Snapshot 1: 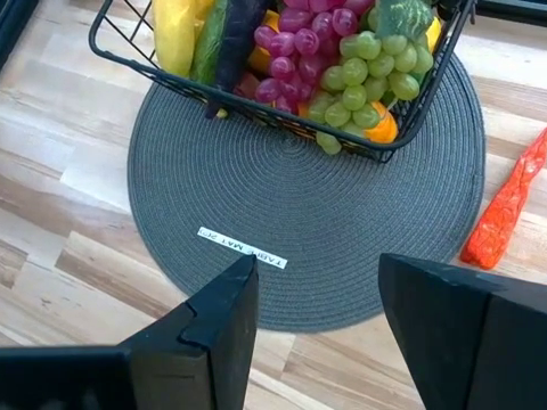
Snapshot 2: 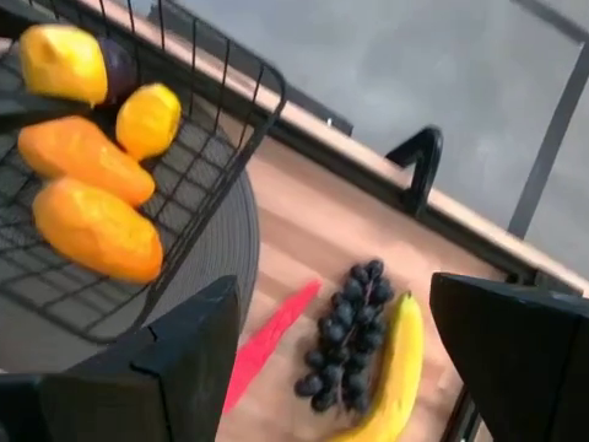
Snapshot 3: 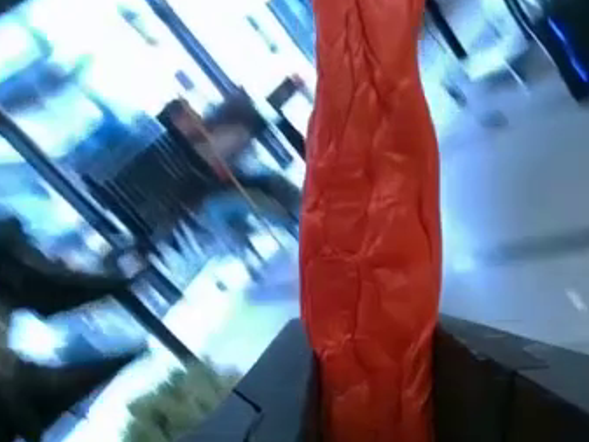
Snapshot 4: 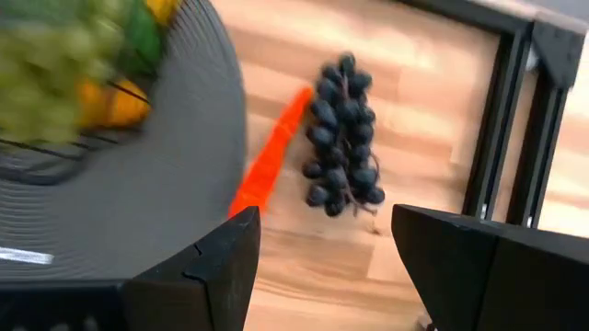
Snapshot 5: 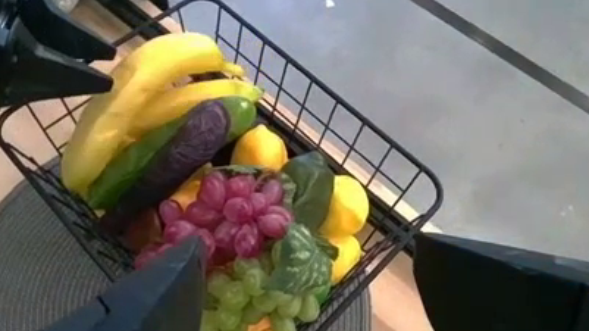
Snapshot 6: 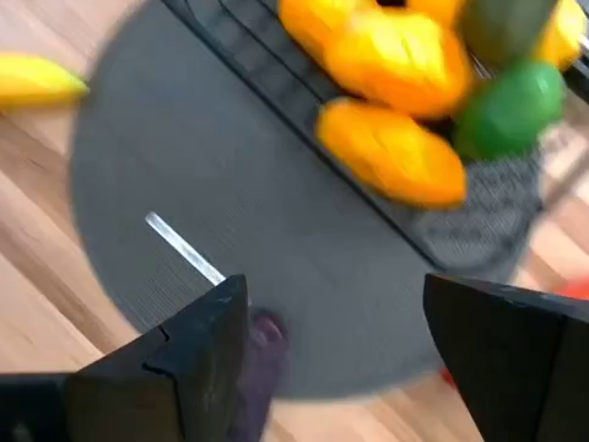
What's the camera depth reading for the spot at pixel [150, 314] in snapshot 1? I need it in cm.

Around 38 cm.

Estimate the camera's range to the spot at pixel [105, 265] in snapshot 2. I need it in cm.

The spot at pixel [105, 265] in snapshot 2 sits about 32 cm away.

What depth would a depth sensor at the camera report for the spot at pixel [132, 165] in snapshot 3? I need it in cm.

I'd say 345 cm.

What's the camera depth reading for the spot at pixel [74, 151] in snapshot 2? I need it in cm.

I'd estimate 33 cm.

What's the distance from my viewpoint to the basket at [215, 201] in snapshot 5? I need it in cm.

Roughly 33 cm.

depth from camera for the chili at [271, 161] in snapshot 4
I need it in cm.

27 cm or so.

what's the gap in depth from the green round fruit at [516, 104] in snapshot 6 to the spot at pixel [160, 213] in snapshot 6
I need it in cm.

About 8 cm further away.

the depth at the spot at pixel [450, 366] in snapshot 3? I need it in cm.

Depth: 8 cm.

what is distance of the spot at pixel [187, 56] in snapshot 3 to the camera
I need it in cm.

Depth: 354 cm.

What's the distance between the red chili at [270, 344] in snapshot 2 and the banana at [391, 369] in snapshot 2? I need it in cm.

They're about 12 cm apart.

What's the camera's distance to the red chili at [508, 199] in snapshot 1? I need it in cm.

That's 31 cm.

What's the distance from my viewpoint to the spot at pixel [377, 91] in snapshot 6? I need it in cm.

24 cm, roughly.

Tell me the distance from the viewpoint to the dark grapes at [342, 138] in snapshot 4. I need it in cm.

26 cm, roughly.

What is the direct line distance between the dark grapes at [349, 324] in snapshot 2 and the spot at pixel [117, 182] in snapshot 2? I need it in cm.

24 cm

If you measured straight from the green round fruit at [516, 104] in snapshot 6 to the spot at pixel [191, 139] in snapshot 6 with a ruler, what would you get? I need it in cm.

Roughly 23 cm in a straight line.

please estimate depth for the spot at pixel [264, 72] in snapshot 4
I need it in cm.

Around 28 cm.

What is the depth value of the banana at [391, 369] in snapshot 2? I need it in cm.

About 37 cm.

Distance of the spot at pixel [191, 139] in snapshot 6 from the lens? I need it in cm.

The camera is 32 cm from the spot at pixel [191, 139] in snapshot 6.

